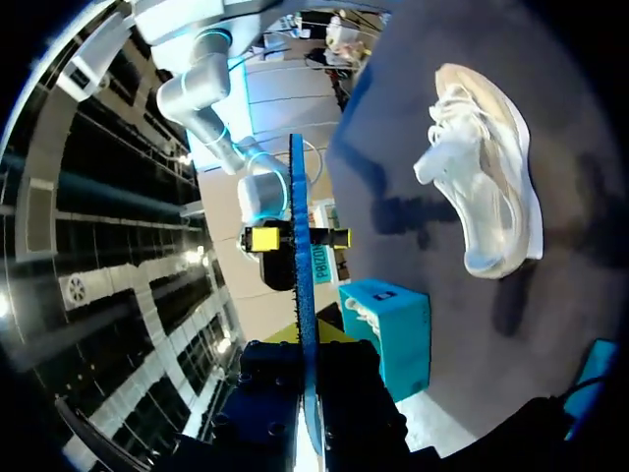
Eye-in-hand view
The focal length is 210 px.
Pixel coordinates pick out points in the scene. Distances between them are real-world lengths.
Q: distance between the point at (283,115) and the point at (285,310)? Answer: About 238.9 cm
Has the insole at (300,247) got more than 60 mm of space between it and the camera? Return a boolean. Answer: True
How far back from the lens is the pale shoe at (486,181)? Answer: About 16.1 cm
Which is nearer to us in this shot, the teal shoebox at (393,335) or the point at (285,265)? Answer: The point at (285,265)
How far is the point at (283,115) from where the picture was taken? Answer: About 210.9 cm
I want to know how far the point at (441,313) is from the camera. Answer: About 37.3 cm
